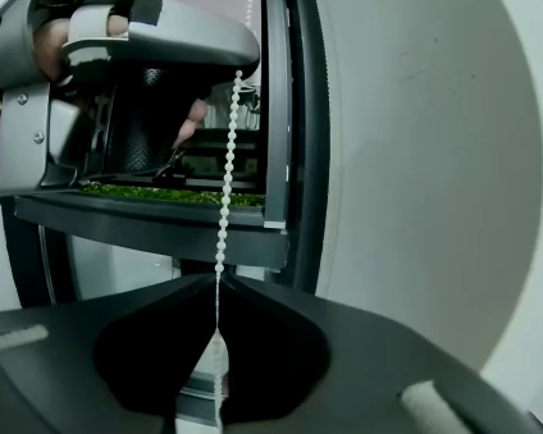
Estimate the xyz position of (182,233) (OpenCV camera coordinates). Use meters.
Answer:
(-0.143, 0.031, 0.296)

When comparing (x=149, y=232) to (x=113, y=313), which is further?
(x=149, y=232)

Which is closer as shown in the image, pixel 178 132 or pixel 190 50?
pixel 190 50

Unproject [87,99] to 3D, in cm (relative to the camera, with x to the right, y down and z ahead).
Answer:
(-12.0, -7.7, 7.6)

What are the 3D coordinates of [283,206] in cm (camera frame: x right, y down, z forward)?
(1.9, -1.5, 29.7)

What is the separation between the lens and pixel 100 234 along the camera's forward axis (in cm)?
28.3

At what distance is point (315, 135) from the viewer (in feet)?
0.800

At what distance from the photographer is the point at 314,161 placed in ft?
0.826

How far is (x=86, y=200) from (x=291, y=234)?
38.6 cm

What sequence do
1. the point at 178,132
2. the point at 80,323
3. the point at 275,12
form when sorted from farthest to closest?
1. the point at 275,12
2. the point at 178,132
3. the point at 80,323

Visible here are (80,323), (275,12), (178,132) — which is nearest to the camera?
(80,323)

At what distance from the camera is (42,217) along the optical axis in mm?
263

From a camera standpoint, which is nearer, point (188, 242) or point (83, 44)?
point (83, 44)

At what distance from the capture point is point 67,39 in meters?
0.040

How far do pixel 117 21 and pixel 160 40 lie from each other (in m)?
0.033

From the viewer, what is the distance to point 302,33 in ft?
0.693

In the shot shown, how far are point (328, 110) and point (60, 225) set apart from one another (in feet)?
1.848

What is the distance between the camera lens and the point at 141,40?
0.198 feet

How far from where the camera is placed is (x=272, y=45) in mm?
242

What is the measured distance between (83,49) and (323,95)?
26.4 cm

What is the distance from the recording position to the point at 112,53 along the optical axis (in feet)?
0.195

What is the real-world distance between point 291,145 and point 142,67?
235 mm

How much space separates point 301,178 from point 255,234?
112mm
